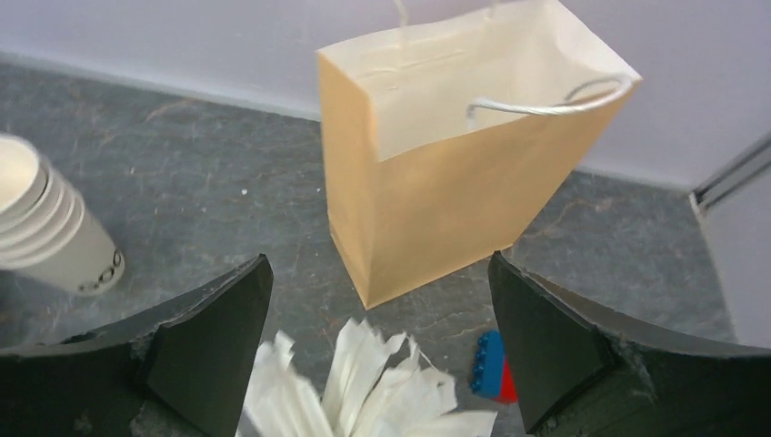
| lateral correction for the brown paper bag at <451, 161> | right |
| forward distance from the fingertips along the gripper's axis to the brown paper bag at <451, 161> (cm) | 11 |
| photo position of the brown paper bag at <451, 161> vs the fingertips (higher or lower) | higher |
